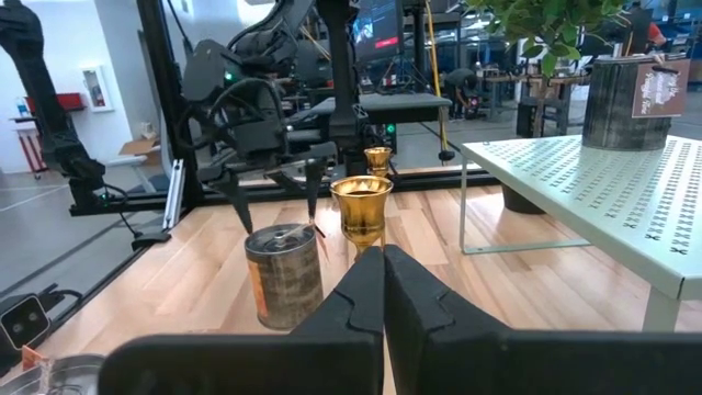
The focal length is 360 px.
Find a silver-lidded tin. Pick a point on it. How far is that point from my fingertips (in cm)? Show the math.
Where the fingertips would meet: at (383, 260), depth ≈ 10.9 cm
Silver-lidded tin: at (283, 258), depth ≈ 34.2 cm
Forward = object depth - fingertip depth = 34.2 - 10.9 = 23.3 cm
Right of the fingertips ≈ -7.3 cm
Down from the fingertips ≈ 3.7 cm
Total distance = √(forward² + right² + down²) = √(23.3² + (-7.3)² + 3.7²) = 24.7 cm
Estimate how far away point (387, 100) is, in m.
1.274
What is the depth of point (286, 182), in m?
0.754
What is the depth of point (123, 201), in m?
0.786
